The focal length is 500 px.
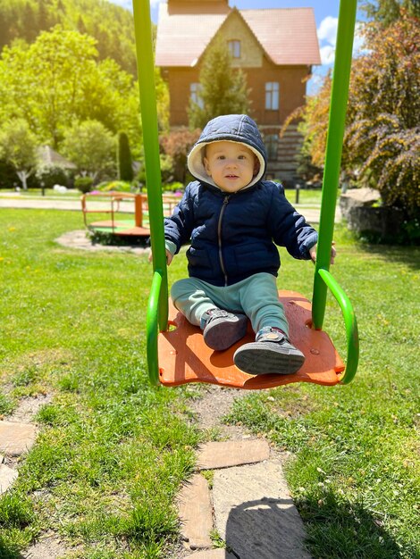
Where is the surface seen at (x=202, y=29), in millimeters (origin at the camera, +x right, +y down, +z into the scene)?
(-421, -13853, 27812)

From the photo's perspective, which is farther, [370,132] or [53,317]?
[370,132]

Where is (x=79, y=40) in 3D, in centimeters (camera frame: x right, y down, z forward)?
(-957, -1747, 3666)

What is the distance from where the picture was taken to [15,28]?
78.6 m

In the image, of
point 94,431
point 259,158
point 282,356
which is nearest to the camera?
point 282,356

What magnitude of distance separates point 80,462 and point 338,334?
2.48 meters

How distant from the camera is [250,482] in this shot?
8.04 ft

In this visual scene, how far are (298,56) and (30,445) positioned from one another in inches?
1073

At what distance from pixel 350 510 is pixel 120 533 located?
101 centimetres

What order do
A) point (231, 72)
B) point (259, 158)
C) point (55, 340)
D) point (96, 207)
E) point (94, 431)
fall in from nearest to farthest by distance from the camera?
point (259, 158)
point (94, 431)
point (55, 340)
point (96, 207)
point (231, 72)

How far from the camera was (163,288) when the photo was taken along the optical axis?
2.04 m

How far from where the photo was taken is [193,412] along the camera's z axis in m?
3.03

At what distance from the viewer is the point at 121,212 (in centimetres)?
1387

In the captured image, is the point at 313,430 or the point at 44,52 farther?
the point at 44,52

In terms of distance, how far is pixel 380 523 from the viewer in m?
2.16

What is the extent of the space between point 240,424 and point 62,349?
1.61 metres

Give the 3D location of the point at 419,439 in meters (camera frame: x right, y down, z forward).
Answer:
(1.15, 0.88, 2.74)

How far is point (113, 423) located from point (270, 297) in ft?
4.36

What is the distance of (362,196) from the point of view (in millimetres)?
11086

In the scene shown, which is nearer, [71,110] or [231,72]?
[231,72]

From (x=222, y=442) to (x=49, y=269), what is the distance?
179 inches

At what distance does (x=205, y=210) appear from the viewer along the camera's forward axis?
2.30m

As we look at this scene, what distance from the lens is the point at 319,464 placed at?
8.30 ft
